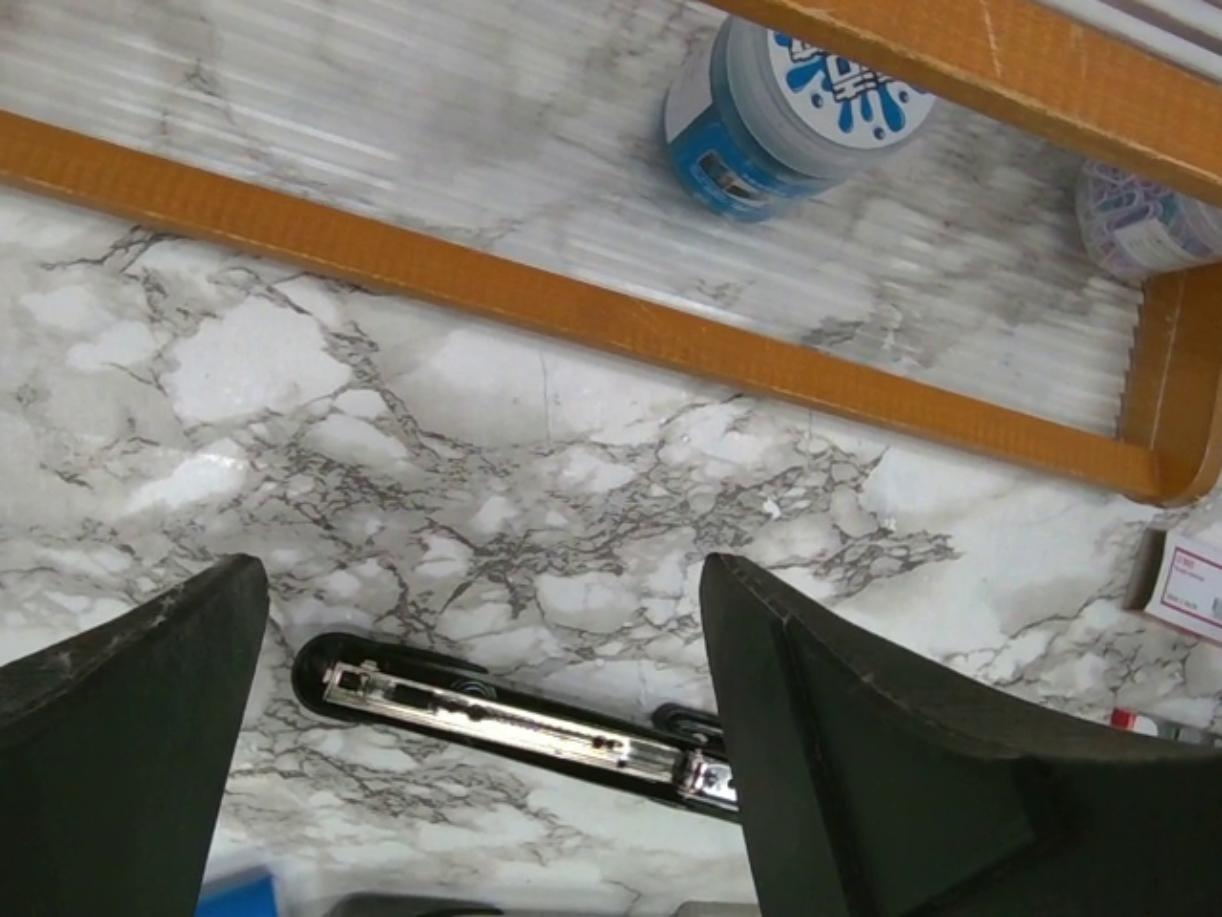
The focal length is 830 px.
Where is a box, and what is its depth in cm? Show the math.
Location: (1196, 587)
Opposite edges: (1183, 629), (1215, 551)
Apparent span = √((1215 − 1183)² + (629 − 551)²) = 84 px
True span ≈ 3.9 cm
Distance = focal length × true span ÷ apparent span = 830 × 3.9 ÷ 84 = 38.5 cm
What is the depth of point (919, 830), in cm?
7.3
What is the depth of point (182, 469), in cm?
27.6
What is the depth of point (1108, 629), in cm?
37.0
